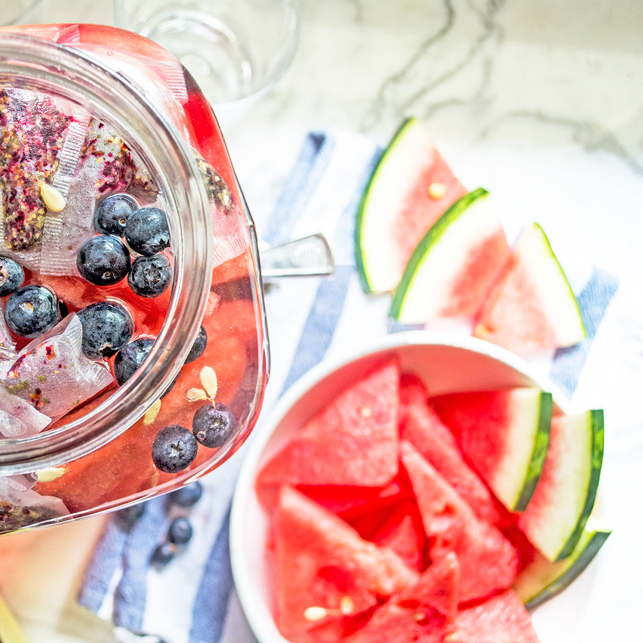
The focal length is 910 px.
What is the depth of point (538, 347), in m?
0.429
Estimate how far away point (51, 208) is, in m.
0.264
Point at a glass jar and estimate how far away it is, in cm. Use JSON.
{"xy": [91, 430], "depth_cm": 25.2}
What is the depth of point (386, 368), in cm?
39.0
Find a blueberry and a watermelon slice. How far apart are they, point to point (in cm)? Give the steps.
Blueberry: at (104, 329), depth: about 25.8 cm
Watermelon slice: at (400, 206), depth: about 43.4 cm
Difference across the image: about 13.7 cm
Depth difference = 43.4 - 25.8 = 17.6 cm
Distance = sqrt(difference across the image^2 + depth difference^2) = sqrt(13.7^2 + 17.6^2) = 22.3 cm
